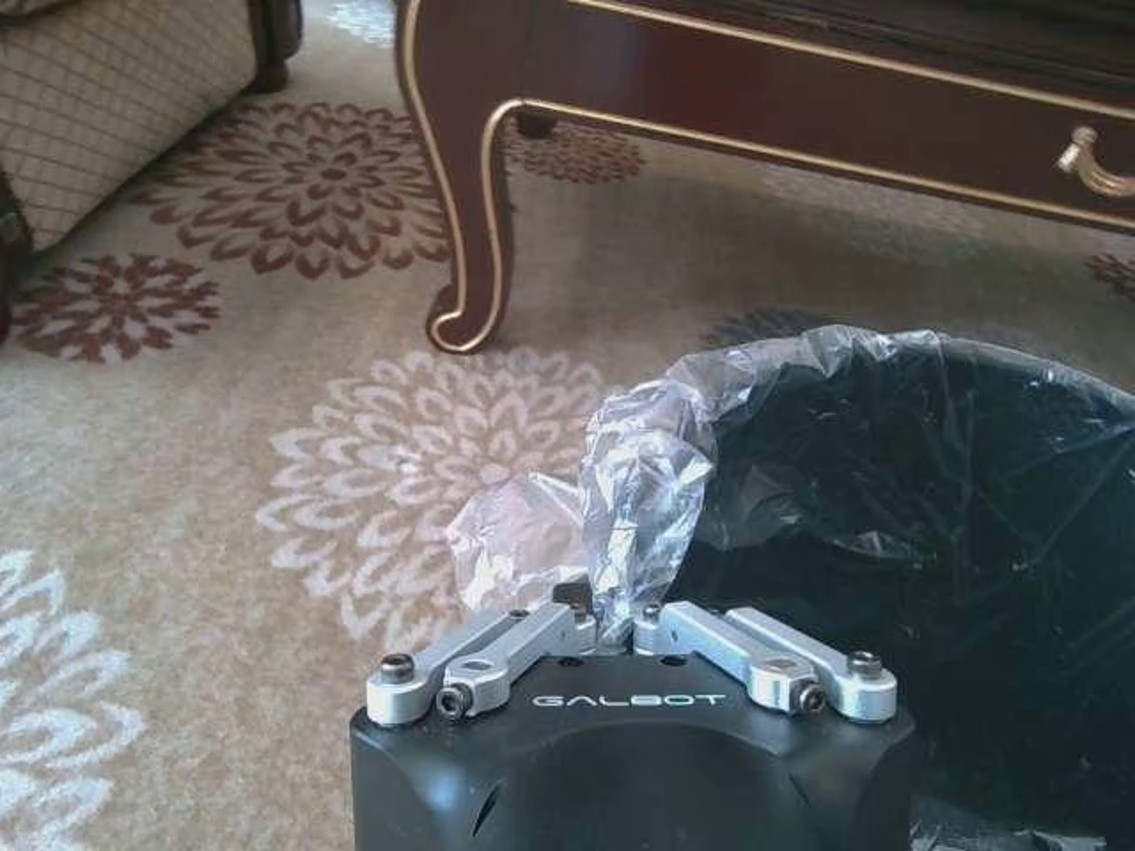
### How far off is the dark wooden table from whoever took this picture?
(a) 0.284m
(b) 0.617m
b

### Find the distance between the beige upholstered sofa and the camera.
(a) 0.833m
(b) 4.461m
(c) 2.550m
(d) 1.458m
a

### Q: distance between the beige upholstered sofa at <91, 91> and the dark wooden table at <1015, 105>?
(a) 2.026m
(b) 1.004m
b

